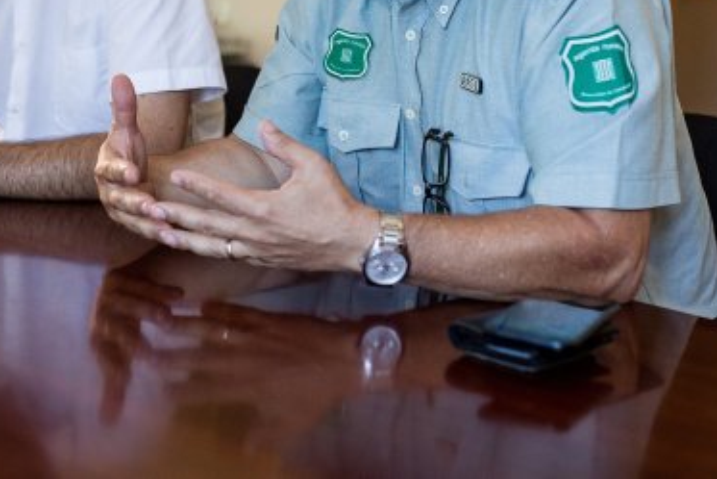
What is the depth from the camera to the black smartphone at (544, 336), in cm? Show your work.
Opposite edges: (448, 336), (609, 336)
Real size parallel to the image plane ~ 12.9 cm
Size in pixels = 609 - 448 = 161 px
Focal length ~ 1240 px
Distance = focal length * real size / size in pixels = 1240 * 12.9 / 161 = 99.4 cm
